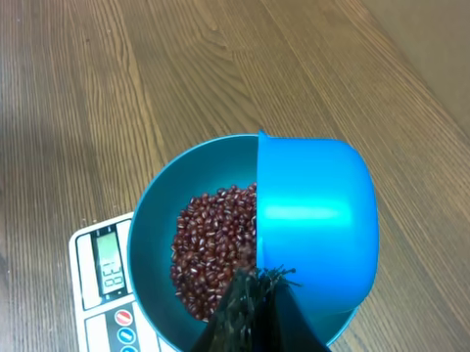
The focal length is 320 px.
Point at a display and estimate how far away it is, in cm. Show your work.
Pixel: (108, 250)
Opposite edges: (104, 235), (113, 291)
Size in pixels = sqrt((113 - 104)^2 + (291 - 235)^2) = 57 px
Real size ≈ 5.2 cm
Depth = focal length * real size / size in pixels = 320 * 5.2 / 57 = 29.2 cm
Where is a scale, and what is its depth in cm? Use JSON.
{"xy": [115, 330], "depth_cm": 25.9}
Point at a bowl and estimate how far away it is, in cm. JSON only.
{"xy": [216, 165], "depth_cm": 27.5}
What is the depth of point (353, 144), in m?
0.393
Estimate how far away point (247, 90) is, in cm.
41.4
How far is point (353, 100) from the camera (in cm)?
42.7
